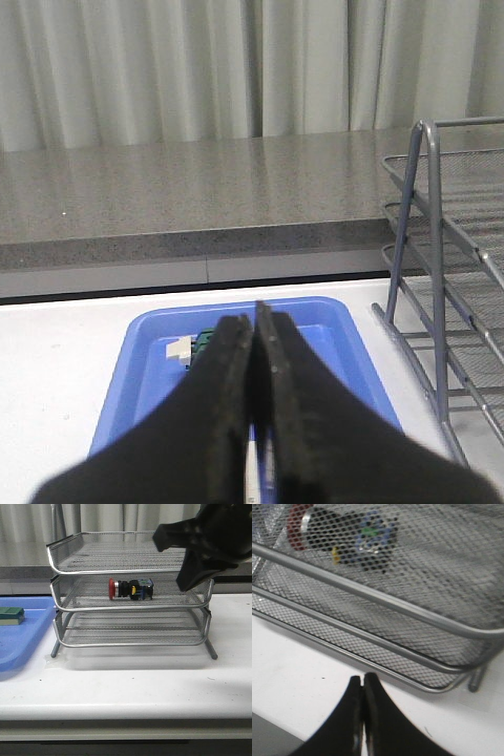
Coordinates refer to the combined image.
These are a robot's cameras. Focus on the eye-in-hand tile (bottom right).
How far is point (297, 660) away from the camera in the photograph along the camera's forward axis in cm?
27.7

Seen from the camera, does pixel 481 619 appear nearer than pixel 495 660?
Yes

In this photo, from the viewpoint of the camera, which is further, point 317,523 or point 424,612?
point 317,523

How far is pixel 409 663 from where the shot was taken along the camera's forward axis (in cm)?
24.0

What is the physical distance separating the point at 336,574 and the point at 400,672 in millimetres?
128

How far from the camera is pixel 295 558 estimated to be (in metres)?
0.14

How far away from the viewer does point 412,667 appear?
0.23 meters

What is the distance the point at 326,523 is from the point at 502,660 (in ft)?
0.68

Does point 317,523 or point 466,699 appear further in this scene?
point 466,699

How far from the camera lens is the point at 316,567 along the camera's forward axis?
0.13 meters

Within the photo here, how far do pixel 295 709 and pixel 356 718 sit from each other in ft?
0.68

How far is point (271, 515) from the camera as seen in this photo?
0.810 ft

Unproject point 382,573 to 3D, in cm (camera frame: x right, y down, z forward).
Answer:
(0.3, -3.7, 16.9)

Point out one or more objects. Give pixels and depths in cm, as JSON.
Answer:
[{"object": "rack", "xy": [353, 588], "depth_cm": 12.4}]

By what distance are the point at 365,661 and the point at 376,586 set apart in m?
0.12

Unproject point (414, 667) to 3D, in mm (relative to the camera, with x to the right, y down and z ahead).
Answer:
(32, 34, 232)

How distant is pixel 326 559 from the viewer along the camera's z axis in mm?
186

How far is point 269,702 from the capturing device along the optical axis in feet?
0.87
